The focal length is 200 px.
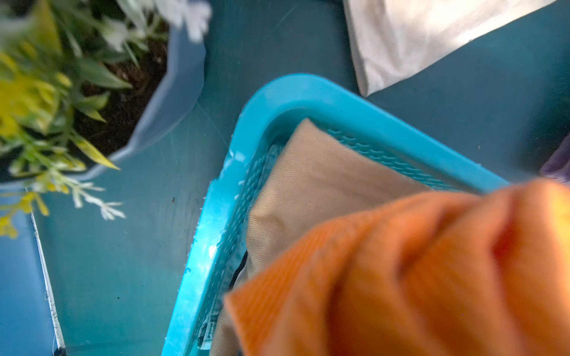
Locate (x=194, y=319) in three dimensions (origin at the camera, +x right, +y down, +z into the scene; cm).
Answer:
(-6.0, 8.6, 13.7)

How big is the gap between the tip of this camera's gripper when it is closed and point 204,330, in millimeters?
134

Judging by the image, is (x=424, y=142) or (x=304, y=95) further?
(x=424, y=142)

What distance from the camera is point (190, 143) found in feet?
0.644

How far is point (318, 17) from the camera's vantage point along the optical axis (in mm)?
178

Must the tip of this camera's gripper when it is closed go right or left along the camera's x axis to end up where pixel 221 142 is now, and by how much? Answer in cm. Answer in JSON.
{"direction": "left", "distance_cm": 6.1}

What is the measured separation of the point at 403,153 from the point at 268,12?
0.517ft

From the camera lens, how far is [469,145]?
0.242 meters

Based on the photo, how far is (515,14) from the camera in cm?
19.2

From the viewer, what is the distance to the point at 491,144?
0.245m

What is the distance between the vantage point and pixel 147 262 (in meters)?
0.234

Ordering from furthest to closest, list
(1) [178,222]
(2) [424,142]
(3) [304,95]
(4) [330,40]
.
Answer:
1. (1) [178,222]
2. (4) [330,40]
3. (2) [424,142]
4. (3) [304,95]

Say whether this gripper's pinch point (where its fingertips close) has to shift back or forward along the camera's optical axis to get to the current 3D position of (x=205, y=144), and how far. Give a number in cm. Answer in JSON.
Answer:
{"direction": "forward", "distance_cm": 10.3}

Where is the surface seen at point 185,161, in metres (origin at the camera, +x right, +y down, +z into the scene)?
(-0.097, -0.022, 0.201)

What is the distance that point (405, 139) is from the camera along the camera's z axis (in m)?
0.127

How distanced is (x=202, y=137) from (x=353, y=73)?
0.161 metres

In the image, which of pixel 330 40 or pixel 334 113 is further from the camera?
pixel 330 40

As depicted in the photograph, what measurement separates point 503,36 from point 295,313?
31.8cm

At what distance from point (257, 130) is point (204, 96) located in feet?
0.360

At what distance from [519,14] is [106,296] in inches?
20.79

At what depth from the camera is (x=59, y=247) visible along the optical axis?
214mm

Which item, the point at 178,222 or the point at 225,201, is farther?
the point at 178,222

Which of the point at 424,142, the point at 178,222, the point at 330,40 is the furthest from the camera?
the point at 178,222

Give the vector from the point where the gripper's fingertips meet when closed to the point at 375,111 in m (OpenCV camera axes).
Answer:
(0.055, -0.091, 0.022)

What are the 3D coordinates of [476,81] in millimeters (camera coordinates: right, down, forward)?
(211, -106, 216)

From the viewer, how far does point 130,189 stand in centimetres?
20.2

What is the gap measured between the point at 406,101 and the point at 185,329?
280 millimetres
